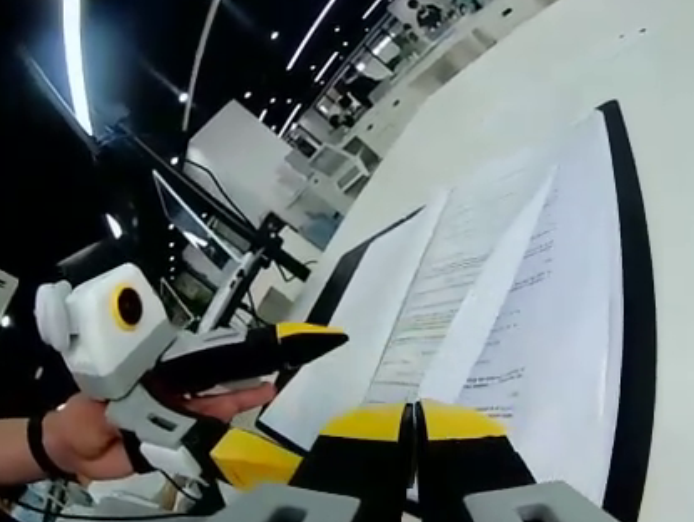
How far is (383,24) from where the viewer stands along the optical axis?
4827 mm

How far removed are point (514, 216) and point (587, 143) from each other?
0.279ft

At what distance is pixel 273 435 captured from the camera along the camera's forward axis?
14.94 inches

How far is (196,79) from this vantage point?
3.53m

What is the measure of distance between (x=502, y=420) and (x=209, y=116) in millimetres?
5623

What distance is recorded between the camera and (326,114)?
17.316 ft

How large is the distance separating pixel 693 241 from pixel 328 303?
0.45 m

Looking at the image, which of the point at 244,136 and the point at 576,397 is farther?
the point at 244,136

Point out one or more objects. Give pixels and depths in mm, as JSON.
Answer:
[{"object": "page", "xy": [544, 312], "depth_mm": 160}]

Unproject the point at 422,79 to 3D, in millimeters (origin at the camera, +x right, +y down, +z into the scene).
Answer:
(562, -1464, 2536)

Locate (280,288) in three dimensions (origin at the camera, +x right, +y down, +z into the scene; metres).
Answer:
(-0.404, 0.165, 2.101)

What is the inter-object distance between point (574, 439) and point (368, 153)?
3.40 m

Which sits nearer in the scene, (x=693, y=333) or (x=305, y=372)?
(x=693, y=333)

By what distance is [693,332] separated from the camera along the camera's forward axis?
0.09 m

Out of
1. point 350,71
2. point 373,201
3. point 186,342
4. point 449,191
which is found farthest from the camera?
point 350,71

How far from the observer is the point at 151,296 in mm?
208

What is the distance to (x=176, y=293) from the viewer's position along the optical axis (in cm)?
145.8

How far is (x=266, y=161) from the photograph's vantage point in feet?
15.11
